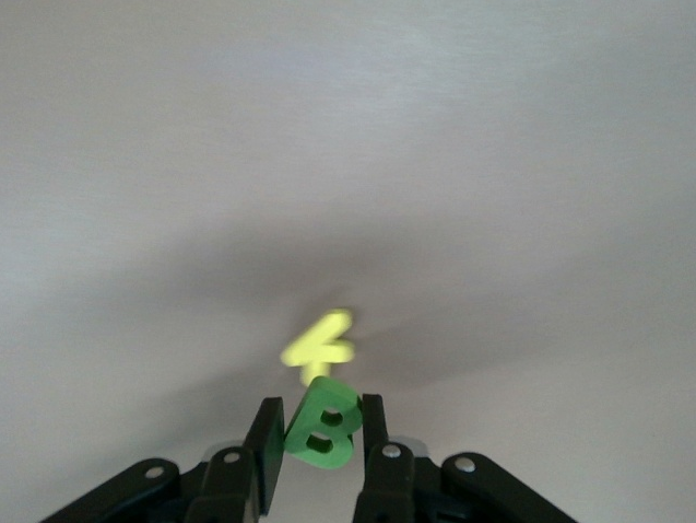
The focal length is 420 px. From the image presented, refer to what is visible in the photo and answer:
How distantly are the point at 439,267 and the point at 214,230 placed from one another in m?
0.10

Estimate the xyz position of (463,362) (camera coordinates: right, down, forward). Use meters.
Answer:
(0.055, 0.048, 0.201)

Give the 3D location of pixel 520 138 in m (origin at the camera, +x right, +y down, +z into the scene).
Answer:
(0.071, -0.051, 0.173)

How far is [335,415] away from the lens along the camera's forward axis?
0.16 meters

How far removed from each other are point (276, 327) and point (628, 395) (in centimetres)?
17.1

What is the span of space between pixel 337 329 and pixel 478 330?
66 mm

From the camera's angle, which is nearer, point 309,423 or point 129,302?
point 309,423

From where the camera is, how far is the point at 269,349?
0.20m

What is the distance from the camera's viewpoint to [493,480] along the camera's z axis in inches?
3.97

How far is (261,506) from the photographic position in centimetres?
12.0

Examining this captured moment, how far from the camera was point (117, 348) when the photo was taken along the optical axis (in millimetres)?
203

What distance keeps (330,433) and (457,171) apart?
4.57 inches

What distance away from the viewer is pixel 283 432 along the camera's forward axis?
0.15 m

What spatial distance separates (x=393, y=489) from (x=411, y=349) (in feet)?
0.35

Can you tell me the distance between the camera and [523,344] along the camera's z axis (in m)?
0.20

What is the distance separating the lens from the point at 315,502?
0.22 meters

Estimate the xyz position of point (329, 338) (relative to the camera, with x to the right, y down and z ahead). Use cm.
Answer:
(-0.8, 3.4, 18.7)

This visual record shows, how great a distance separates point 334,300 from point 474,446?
10.5 centimetres

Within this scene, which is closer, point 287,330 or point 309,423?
point 309,423

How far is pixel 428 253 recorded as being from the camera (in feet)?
0.62
